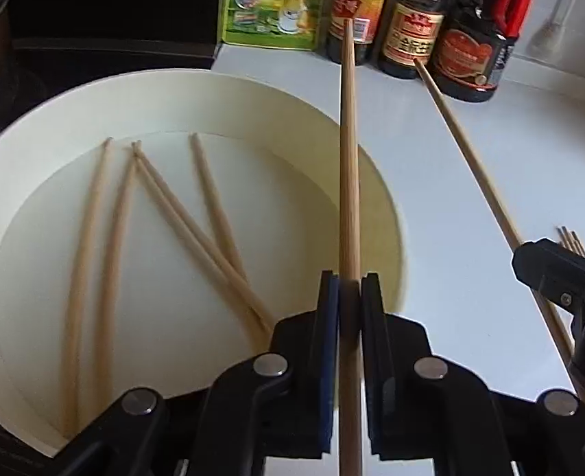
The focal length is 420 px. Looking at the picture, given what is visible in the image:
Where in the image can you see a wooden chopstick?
(348, 159)

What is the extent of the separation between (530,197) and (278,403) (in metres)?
0.409

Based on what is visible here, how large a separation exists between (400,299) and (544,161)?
14.17 inches

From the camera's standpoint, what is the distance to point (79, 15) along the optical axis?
444 mm

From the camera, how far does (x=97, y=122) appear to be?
0.311 meters

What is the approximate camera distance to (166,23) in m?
0.458

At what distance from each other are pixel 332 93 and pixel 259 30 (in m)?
0.140

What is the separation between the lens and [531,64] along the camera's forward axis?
0.533m

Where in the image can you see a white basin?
[158, 83]

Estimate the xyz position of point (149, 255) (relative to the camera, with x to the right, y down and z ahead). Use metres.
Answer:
(-0.096, 0.013, 0.273)

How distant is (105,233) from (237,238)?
9.6 centimetres

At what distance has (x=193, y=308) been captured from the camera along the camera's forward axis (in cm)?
25.4

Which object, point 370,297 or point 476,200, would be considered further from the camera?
point 476,200

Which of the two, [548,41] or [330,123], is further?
[548,41]

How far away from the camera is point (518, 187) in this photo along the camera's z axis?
39.9cm

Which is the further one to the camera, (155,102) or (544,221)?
(544,221)

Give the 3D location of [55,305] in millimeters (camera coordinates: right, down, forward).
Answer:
(-154, 48, 239)

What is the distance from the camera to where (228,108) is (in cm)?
33.3

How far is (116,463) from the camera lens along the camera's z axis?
0.058 m
